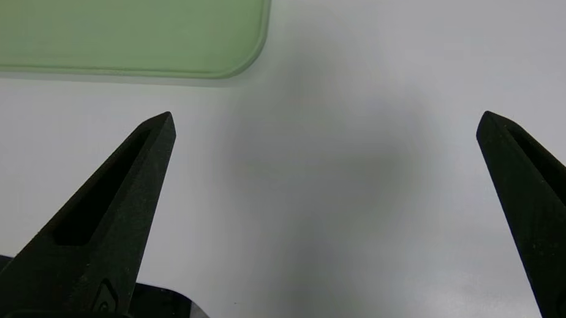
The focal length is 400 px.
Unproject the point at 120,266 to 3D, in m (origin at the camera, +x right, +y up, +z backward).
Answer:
(-0.033, -0.022, -0.083)

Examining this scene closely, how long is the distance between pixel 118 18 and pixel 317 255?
0.228 metres

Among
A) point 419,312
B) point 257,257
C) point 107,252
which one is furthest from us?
point 257,257

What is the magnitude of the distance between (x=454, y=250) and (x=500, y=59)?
116 millimetres

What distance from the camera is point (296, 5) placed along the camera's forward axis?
0.870 ft

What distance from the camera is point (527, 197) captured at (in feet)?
0.294

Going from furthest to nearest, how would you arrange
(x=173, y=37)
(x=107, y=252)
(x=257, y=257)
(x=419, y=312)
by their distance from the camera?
(x=173, y=37), (x=257, y=257), (x=419, y=312), (x=107, y=252)

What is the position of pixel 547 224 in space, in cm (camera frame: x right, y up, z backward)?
(5.5, -1.4, -8.2)

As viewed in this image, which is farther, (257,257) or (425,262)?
(257,257)

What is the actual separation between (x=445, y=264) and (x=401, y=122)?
0.285 ft

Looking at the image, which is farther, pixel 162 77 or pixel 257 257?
pixel 162 77

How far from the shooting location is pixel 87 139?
11.82 inches

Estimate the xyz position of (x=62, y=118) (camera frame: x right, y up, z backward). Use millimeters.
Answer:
(-170, 31, -308)

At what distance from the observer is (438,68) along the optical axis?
0.238 m

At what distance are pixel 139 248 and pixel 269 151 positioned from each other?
0.564ft

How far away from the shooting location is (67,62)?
0.309 meters

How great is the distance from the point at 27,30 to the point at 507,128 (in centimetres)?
35.9

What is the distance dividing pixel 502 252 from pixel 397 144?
8.3cm

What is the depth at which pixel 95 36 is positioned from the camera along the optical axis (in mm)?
303

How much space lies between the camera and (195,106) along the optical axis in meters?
0.279

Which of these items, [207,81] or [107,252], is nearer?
[107,252]

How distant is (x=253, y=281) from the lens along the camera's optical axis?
257 millimetres

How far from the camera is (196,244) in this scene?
27.0 cm
